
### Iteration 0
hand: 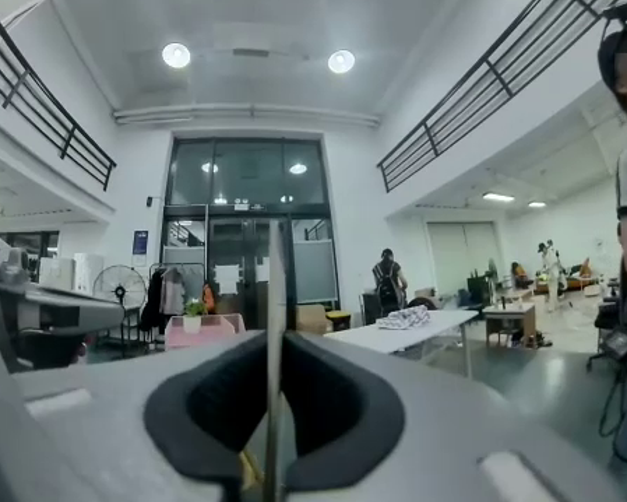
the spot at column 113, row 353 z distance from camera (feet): 7.6

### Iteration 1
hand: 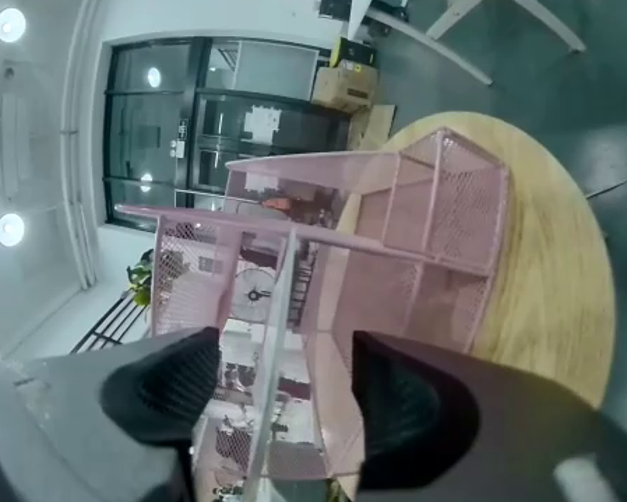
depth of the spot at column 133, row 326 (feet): 9.0
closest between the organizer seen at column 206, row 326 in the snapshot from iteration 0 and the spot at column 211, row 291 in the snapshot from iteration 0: organizer seen at column 206, row 326 in the snapshot from iteration 0
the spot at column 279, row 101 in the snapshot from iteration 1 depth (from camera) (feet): 8.8
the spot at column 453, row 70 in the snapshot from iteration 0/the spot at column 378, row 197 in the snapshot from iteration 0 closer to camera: spot at column 453, row 70 in the snapshot from iteration 0
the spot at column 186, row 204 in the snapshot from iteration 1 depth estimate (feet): 10.4
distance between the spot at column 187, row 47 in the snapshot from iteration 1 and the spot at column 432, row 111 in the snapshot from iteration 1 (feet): 12.3
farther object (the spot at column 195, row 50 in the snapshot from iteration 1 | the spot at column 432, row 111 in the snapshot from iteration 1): spot at column 195, row 50 in the snapshot from iteration 1
